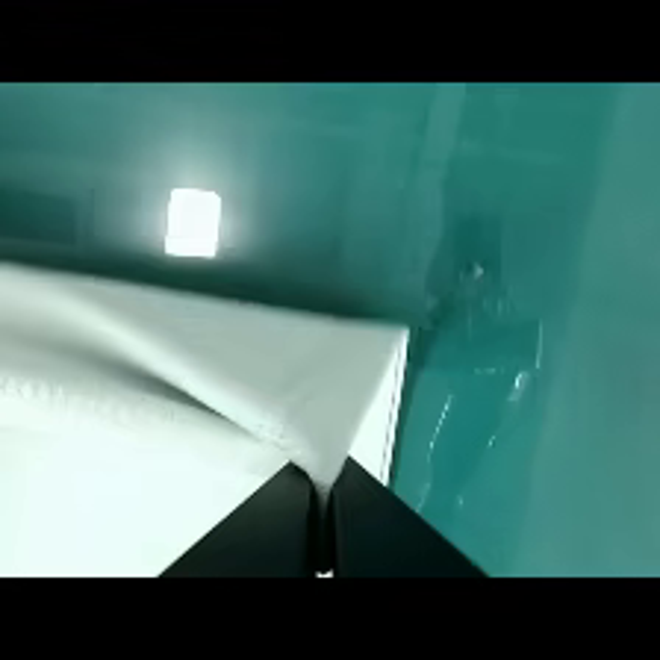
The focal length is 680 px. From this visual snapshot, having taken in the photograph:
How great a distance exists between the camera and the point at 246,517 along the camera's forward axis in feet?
0.408

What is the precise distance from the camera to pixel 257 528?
0.120m

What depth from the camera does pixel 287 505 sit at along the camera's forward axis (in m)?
0.131

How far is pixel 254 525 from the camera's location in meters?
0.121
